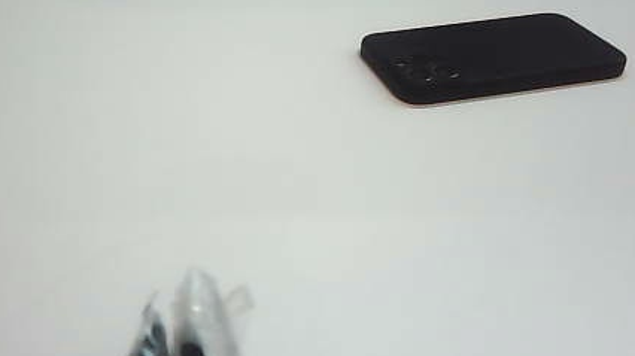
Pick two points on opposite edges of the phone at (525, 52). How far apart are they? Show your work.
Actual size ≈ 16.8 cm
Edge pixels: (375, 71), (609, 43)
Size in pixels = √((609 − 375)² + (71 − 43)²) = 236 px
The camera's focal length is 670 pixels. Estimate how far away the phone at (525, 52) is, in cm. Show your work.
Depth = focal length × actual size / size in pixels = 670 × 16.8 / 236 = 47.7 cm
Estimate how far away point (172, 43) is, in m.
0.500
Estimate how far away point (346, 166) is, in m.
0.372
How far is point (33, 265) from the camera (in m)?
0.309
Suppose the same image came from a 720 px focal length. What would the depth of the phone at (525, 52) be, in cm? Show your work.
Depth = focal length × actual size / size in pixels = 720 × 16.8 / 236 = 51.3 cm
